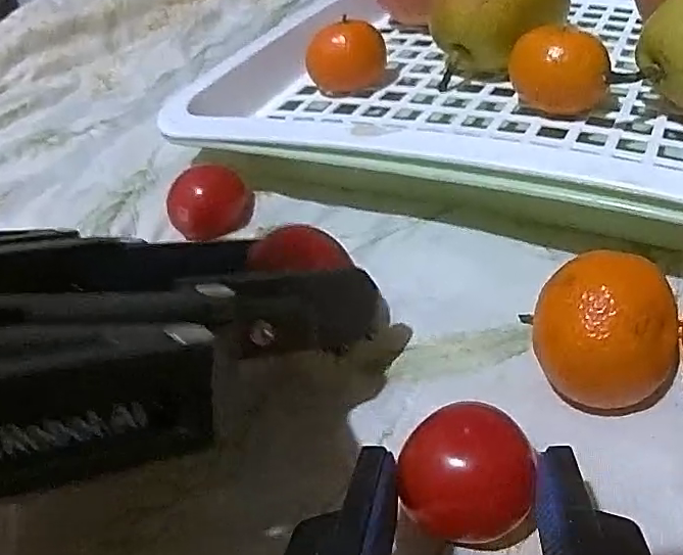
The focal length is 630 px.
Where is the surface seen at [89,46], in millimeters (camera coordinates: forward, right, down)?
(453, -208, -182)

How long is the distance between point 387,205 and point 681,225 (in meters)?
0.10

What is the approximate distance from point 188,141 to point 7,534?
15.5 centimetres

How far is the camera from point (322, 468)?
150 millimetres

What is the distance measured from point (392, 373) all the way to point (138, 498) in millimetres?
77

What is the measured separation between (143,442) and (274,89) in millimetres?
249

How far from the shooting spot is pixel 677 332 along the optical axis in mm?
137

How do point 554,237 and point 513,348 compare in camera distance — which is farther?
point 554,237

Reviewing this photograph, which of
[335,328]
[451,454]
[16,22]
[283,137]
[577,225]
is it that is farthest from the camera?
[16,22]

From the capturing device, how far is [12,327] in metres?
0.09

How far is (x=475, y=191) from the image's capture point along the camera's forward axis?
0.20m

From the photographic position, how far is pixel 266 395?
0.17 meters

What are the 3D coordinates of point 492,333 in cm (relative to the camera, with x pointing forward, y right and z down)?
(17.1, 4.2, 1.6)

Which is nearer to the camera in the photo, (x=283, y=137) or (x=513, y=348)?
(x=513, y=348)

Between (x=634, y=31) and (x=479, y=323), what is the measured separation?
225mm

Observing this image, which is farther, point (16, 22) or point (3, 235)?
point (16, 22)

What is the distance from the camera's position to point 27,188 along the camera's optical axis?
306 millimetres

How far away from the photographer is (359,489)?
0.10m

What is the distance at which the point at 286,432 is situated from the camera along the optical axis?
160mm

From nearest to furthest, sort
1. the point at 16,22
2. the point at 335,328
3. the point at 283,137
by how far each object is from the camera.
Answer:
the point at 335,328, the point at 283,137, the point at 16,22

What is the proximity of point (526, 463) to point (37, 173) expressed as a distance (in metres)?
0.30

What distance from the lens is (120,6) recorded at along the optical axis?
0.46 metres

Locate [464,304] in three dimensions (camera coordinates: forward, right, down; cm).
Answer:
(18.1, 3.6, 0.8)
